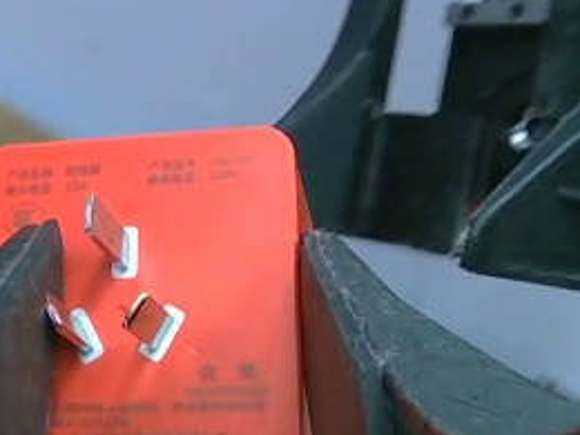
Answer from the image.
Q: How much distance separates the camera from point <146, 143>? (in cm) Return JSON.
A: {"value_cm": 15.2}
Q: Calculate the distance from point <304, 235> to point <41, 277>. (in cm) Return JSON.
A: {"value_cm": 4.1}
Q: How far is point <485, 407> from point <239, 308>? (in cm) Return JSON.
A: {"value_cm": 6.9}
Q: how far away is point <304, 235> from the camera in this shot
(in cm) Return JSON.
A: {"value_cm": 13.9}
Q: What's the distance between point <556, 170> and point <369, 179>? (in cm) Return JSON.
A: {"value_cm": 10.5}
Q: Looking at this photo, what's the depth of point <239, 308>? (in cm) Return JSON.
A: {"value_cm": 14.2}
Q: Estimate the camera's range to point <41, 277>. (in cm) Return JSON.
A: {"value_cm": 12.6}
Q: i need the depth for point <369, 179>
(in cm) Return JSON.
A: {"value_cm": 32.6}
